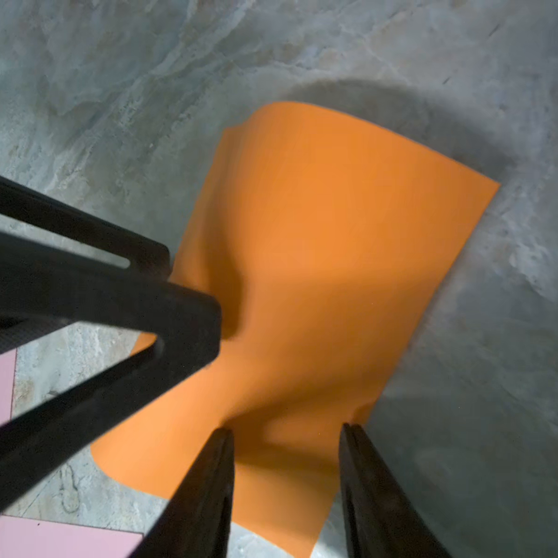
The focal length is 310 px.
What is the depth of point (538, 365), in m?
0.080
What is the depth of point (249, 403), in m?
0.105
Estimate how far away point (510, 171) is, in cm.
8.7
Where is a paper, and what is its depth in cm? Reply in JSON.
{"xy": [328, 251], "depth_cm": 9.8}
